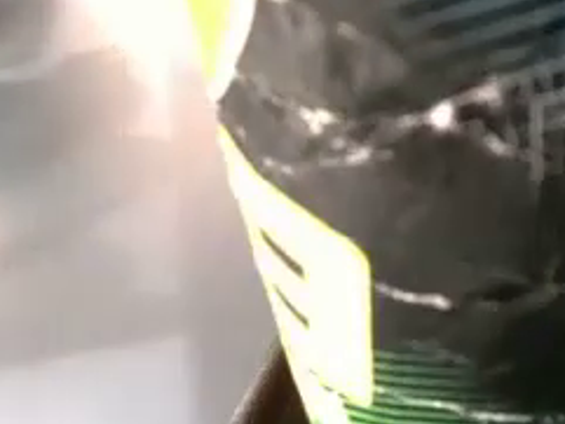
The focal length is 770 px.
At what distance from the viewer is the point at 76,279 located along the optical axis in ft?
0.878

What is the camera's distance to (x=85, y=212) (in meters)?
0.289

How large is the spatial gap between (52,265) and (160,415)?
75 mm

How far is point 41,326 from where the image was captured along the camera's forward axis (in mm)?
257

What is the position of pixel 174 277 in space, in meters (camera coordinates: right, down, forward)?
(-0.033, 0.021, 0.259)

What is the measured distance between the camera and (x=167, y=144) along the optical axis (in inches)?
12.03

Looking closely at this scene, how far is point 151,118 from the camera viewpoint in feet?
1.043

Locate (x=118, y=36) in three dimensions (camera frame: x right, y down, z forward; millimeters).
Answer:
(-68, -77, 362)

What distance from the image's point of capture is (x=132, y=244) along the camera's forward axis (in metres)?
0.273

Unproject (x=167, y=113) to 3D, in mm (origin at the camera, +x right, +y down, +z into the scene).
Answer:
(-42, -38, 318)

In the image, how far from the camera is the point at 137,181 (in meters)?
0.295

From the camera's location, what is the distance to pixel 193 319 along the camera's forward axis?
0.245 m

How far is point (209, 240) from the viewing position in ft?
0.876
